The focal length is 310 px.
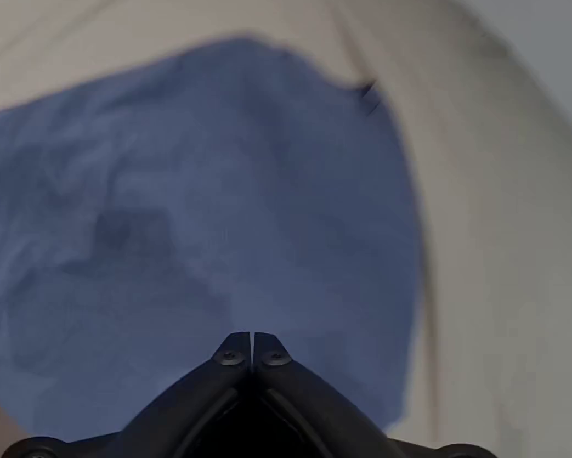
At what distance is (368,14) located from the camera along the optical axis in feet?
1.46

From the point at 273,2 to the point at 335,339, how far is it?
0.41m

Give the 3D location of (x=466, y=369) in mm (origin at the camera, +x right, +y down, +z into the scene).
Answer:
(176, 139, 256)

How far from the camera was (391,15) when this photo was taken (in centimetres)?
48.5

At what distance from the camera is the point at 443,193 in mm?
325

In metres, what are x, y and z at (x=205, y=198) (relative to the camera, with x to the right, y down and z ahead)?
(-0.050, -0.019, 0.192)

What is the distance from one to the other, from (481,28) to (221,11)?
981 millimetres

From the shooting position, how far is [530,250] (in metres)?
0.38

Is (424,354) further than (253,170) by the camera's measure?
Yes

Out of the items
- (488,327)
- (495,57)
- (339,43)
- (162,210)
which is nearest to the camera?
(162,210)

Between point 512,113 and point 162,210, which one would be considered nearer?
point 162,210

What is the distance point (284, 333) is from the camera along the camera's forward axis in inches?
7.38

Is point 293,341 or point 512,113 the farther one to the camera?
point 512,113

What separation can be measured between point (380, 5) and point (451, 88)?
218 mm

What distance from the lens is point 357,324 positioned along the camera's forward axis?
21.0cm

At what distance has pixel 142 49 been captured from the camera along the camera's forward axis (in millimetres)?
241

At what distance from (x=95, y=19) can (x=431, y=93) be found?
45.6cm

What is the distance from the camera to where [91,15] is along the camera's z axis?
0.767 feet

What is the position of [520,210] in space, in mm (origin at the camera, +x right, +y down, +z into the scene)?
(364, -18, 400)

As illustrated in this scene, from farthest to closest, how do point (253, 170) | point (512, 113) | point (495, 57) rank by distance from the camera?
point (495, 57)
point (512, 113)
point (253, 170)

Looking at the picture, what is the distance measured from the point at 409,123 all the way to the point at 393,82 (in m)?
0.07

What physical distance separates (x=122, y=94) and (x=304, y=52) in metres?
0.22

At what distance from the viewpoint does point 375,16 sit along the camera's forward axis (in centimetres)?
45.2
